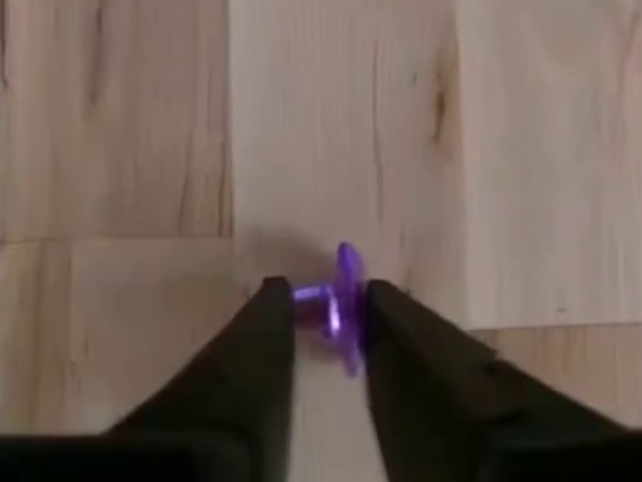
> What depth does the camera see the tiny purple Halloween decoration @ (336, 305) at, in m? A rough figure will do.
0.11 m.
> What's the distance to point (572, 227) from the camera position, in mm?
122 mm.
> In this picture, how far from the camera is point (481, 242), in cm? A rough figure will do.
12 cm.
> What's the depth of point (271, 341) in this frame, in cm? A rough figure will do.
8 cm.
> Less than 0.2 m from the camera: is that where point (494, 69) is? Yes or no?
Yes.
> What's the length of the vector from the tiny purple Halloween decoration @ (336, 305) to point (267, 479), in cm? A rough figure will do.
4 cm.
